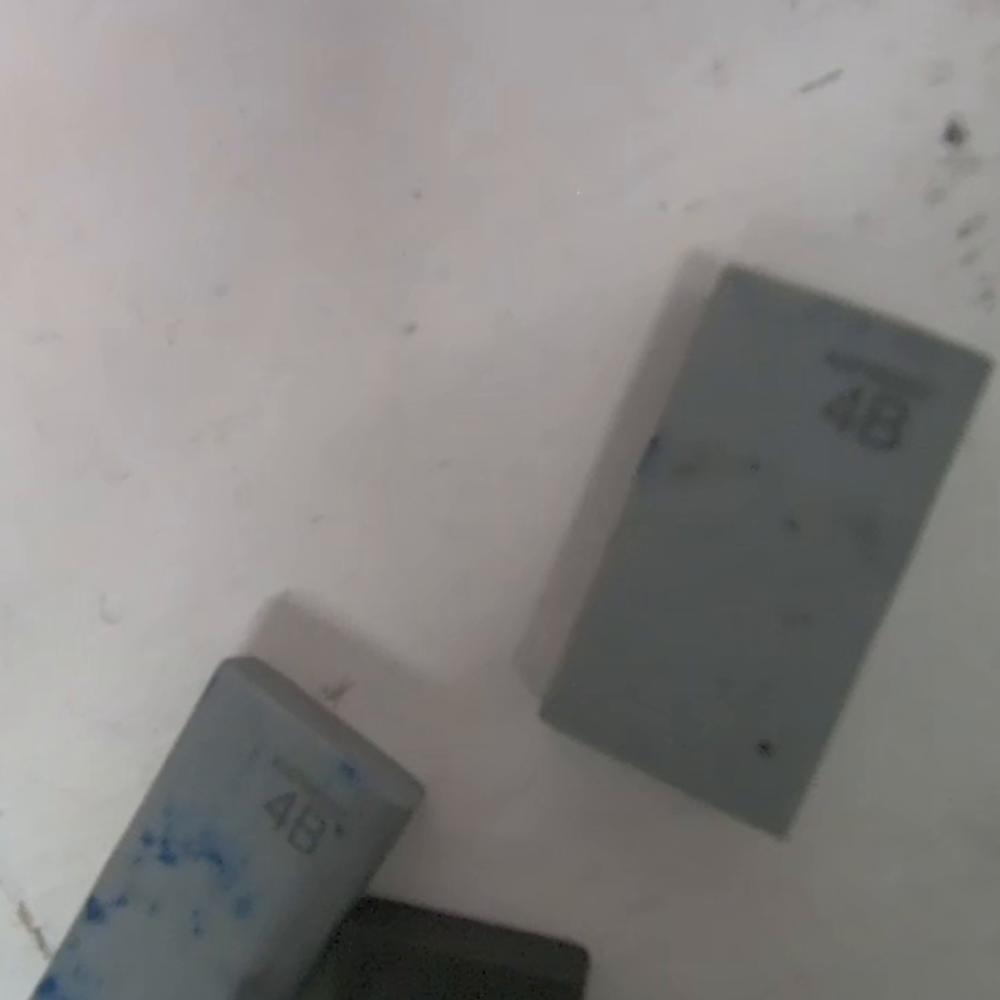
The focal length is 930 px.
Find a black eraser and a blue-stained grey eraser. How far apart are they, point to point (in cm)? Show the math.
Black eraser: at (456, 997), depth ≈ 9.0 cm
Blue-stained grey eraser: at (256, 844), depth ≈ 9.6 cm
Gap across the image ≈ 2.4 cm
Depth gap = 9.6 - 9.0 = 0.6 cm
Straight-line distance = √(gap across the image² + depth gap²) = √(2.4² + 0.6²) = 2.5 cm
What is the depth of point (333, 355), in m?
0.103
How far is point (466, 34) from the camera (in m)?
0.100
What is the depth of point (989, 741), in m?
0.088
